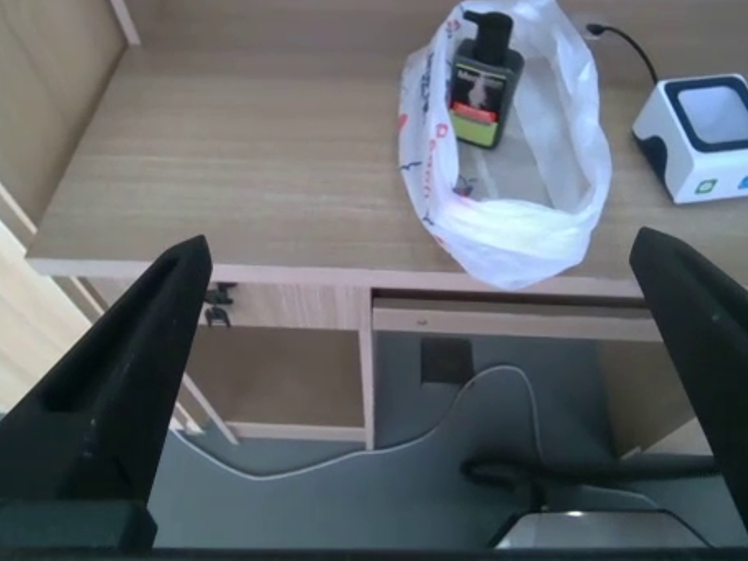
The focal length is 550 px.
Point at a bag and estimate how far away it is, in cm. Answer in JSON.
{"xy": [509, 225], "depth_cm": 40.8}
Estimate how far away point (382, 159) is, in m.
0.55
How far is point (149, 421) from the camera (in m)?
0.10
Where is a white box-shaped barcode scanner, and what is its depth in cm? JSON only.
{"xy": [707, 139], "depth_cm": 48.4}
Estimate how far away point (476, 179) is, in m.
0.53
